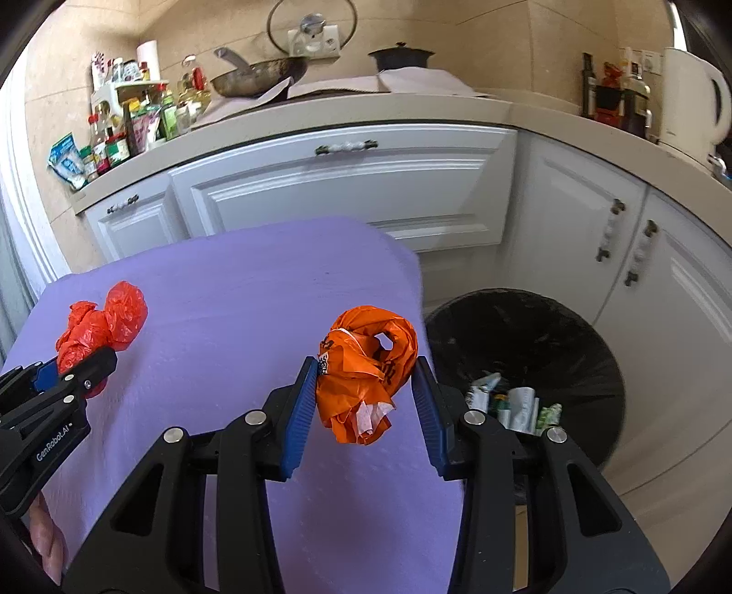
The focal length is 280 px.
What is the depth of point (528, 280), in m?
0.629
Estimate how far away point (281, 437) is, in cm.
7.0
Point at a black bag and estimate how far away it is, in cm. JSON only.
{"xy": [526, 347], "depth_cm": 36.1}
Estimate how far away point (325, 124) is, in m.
0.482
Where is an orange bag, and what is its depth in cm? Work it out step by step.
Pixel: (366, 366)
Opposite edges: (318, 358), (398, 390)
Size in pixels = sqrt((398 - 318)**2 + (390 - 358)**2) = 86 px
Actual size ~ 3.5 cm
Depth = focal length * actual size / size in pixels = 280 * 3.5 / 86 = 11.4 cm
